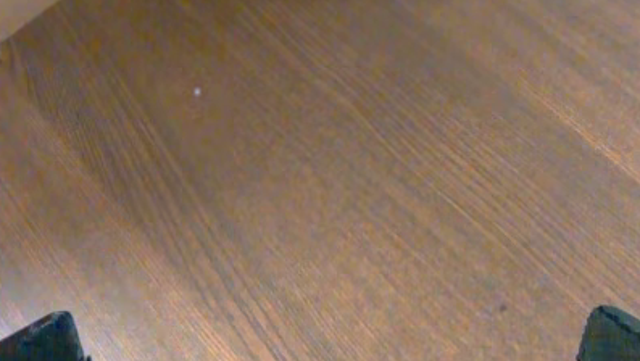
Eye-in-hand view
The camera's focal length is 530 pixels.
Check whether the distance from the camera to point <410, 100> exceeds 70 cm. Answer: No
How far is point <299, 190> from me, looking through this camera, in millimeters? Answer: About 385 mm
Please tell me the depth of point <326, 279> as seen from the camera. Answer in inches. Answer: About 14.2 in
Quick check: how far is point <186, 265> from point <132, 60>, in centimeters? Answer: About 18.3 cm
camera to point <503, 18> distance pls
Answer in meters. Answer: About 0.423 m
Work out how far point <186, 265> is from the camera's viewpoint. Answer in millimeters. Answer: About 373 mm
